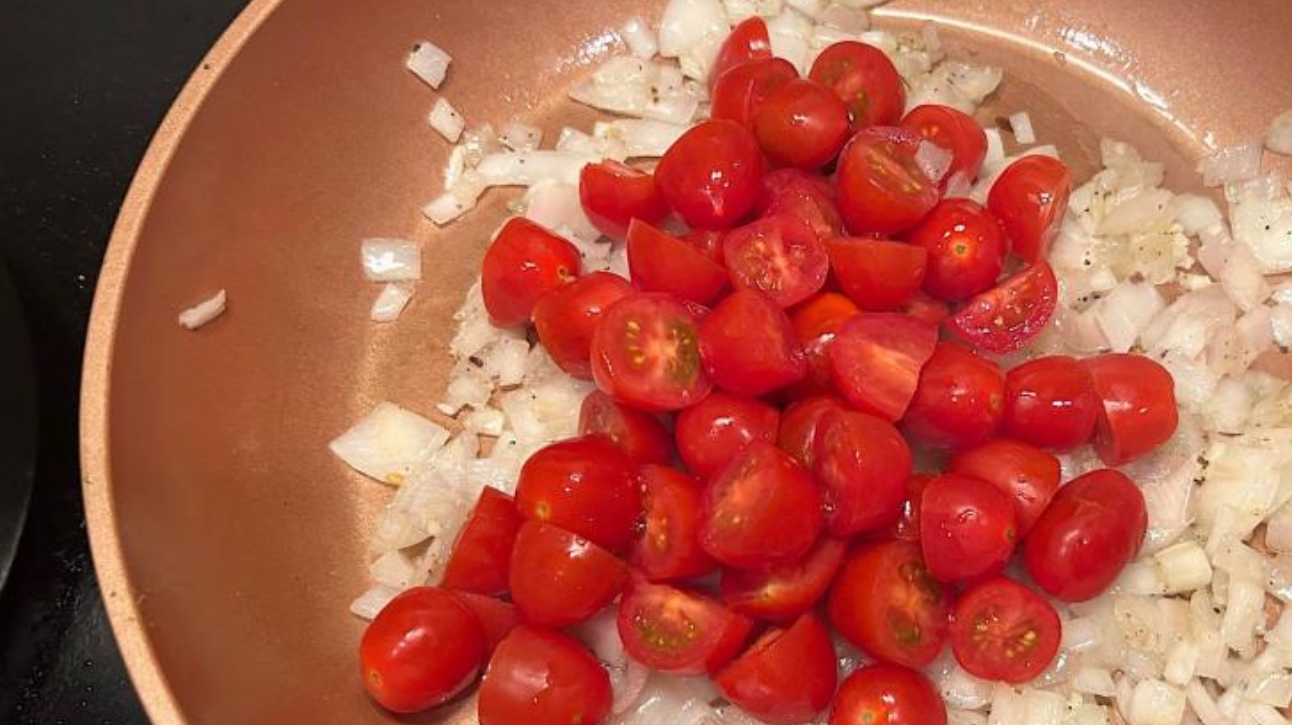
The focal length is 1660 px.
- Ignore everything else; how wide is the whole cherry tomato at pixel [422, 649]?
- Close to 1.0 inches.
